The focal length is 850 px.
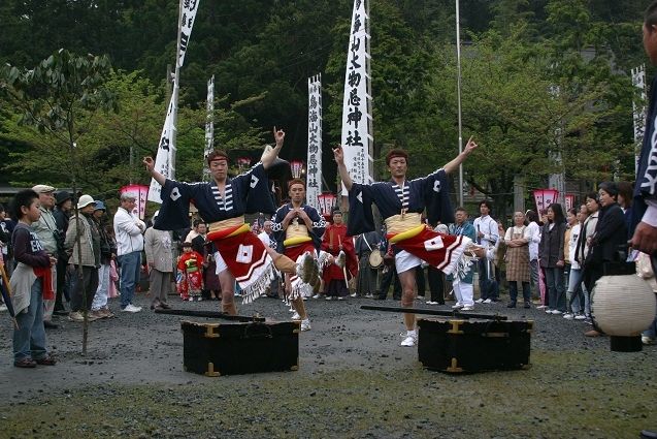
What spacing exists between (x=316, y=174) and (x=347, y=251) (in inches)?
348

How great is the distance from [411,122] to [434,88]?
4.85ft

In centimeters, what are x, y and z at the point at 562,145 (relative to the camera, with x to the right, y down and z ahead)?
(744, -236, 2712)

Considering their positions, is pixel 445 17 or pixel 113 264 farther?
pixel 445 17

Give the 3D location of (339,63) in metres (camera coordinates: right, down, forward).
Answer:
(0.40, -5.54, 30.38)

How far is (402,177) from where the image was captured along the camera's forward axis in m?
9.62

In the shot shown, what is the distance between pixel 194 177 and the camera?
28703 millimetres

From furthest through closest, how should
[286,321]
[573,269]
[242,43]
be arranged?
[242,43], [573,269], [286,321]

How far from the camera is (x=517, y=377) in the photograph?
7.56m

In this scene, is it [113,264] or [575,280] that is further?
[113,264]

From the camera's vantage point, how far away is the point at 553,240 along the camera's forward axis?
14.3m

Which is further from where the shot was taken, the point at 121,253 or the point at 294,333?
the point at 121,253

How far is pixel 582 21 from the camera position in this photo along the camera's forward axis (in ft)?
93.2

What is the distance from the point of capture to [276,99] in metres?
37.3

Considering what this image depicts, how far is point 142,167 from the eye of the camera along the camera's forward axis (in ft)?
88.2

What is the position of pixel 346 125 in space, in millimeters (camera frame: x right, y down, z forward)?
(412, -2203, 20031)

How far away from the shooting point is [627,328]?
4.86 m

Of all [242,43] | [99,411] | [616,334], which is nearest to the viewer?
[616,334]

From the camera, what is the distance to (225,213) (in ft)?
31.3

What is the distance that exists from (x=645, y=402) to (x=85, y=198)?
9.43 meters

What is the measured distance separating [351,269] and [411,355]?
10876 millimetres

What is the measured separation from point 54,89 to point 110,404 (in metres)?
3.75

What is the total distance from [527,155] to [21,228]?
820 inches
